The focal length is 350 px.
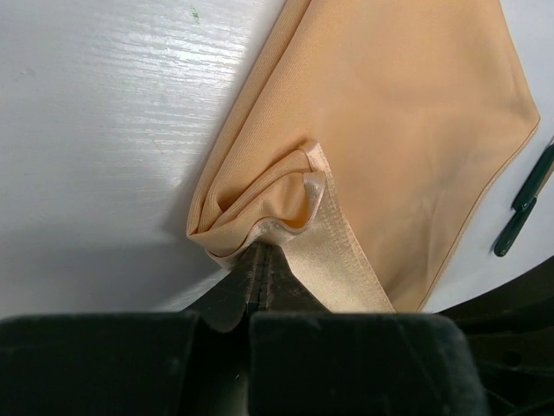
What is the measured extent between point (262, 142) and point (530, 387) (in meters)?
0.17

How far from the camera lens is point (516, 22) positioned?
0.23 m

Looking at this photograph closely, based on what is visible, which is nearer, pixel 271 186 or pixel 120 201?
pixel 120 201

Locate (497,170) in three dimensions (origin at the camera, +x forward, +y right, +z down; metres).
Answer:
(0.299, 0.194, -0.033)

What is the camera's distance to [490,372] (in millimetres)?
173

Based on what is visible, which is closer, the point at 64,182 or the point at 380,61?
the point at 64,182

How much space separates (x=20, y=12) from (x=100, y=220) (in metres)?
0.06

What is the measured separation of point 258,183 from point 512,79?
0.774ft

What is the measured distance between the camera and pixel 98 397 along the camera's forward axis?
0.096 ft

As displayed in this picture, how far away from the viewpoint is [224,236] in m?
0.13

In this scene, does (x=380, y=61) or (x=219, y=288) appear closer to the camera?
(x=219, y=288)

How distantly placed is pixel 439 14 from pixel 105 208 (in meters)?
0.19

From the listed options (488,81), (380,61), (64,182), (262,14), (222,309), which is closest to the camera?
(222,309)

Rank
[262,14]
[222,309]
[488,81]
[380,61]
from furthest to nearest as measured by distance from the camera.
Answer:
[488,81] → [380,61] → [262,14] → [222,309]

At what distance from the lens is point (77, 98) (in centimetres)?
9.5

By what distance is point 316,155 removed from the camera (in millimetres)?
150

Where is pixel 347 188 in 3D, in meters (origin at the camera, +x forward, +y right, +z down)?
(0.181, 0.037, -0.010)

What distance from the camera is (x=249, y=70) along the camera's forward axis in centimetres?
12.5

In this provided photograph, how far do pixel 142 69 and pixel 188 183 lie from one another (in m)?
0.04

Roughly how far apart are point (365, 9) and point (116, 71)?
0.11 m

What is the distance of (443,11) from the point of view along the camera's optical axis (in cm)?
18.1

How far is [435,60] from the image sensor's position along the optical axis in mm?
191

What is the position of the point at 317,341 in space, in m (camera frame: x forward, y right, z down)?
(0.032, 0.004, 0.013)
